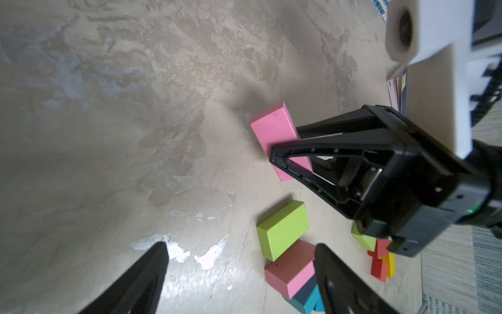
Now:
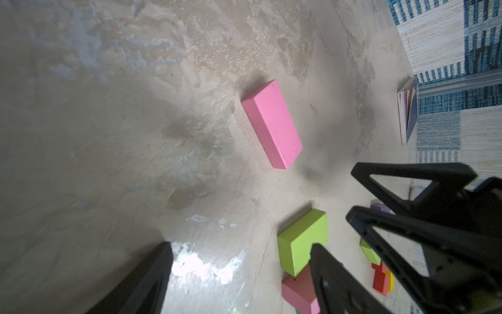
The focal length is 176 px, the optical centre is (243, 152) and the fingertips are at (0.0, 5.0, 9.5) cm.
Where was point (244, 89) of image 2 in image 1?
[213, 98]
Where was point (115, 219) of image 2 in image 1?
[103, 216]
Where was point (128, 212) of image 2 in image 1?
[113, 210]
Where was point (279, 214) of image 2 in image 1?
[257, 206]
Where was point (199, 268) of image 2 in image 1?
[180, 256]
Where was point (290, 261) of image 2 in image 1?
[268, 248]
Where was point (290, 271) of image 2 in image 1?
[269, 256]
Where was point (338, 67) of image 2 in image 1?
[313, 66]
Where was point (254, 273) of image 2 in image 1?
[235, 260]
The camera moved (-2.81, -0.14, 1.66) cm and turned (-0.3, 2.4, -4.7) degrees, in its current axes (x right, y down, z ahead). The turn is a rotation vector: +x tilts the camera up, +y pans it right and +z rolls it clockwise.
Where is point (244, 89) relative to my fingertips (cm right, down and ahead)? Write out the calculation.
Same point in image 1: (213, 98)
Lens distortion: small
Corrected for the turn = (213, 98) rotated by (0.3, -2.4, 4.7) degrees = (210, 94)
Shift in x = 210 - 244 = -34 px
Pixels from centre = 210 - 243 = -33 px
Depth = (focal length × move right - pixels from centre × move ahead) / shift = (176 × (-2.81) - (-33) × 1.66) / (-34) = (-494.56 - (-54.78)) / (-34) = -439.78 / (-34) = 12.9 cm
Right of the camera ≈ 0.1 cm
Down from the camera ≈ -4.4 cm
Offset = (right, down, depth) - fingertips = (0.1, -4.4, 12.9) - (0.0, 5.0, 9.5) = (0.1, -9.4, 3.4) cm
Between the fingers? no
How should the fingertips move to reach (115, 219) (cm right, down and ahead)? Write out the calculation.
Same point in image 1: (103, 216)
Lens distortion: small
Corrected for the turn = (103, 216) rotated by (0.3, -2.4, 4.7) degrees = (86, 205)
Shift in x = 86 - 115 = -29 px
Pixels from centre = 86 - 243 = -157 px
Depth = (focal length × move right - pixels from centre × move ahead) / shift = (176 × (-2.81) - (-157) × 1.66) / (-29) = (-494.56 - (-260.62)) / (-29) = -233.94 / (-29) = 8.1 cm
Right of the camera ≈ -5.9 cm
Down from the camera ≈ 2.9 cm
Offset = (right, down, depth) - fingertips = (-5.9, 2.9, 8.1) - (0.0, 5.0, 9.5) = (-5.9, -2.1, -1.4) cm
Between the fingers? no
